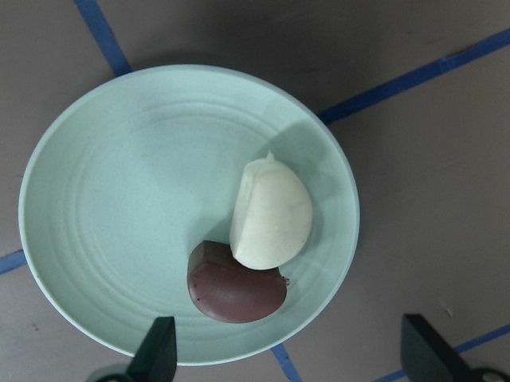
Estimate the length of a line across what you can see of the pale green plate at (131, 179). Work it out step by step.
True size ≈ 19.6 cm
Edge pixels: (23, 182), (355, 246)
Size in pixels = √((355 - 23)² + (246 - 182)²) = 338 px
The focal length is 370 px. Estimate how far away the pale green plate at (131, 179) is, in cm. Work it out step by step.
Distance = focal length · true size / size in pixels = 370 · 19.6 / 338 = 21.5 cm
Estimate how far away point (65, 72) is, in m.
0.204
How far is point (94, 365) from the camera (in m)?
0.280
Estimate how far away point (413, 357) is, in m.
0.135
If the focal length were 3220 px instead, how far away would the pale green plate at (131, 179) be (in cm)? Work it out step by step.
Distance = focal length · true size / size in pixels = 3220 · 19.6 / 338 = 186.7 cm
